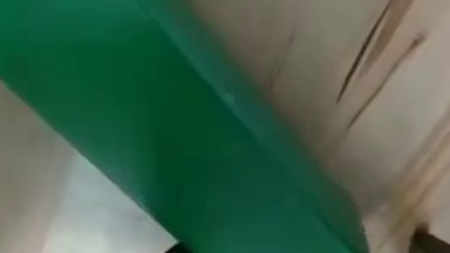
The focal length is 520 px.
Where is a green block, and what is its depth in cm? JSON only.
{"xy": [76, 21], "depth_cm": 6.4}
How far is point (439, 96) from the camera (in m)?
0.082
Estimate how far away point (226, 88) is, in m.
0.071
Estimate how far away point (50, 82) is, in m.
0.069
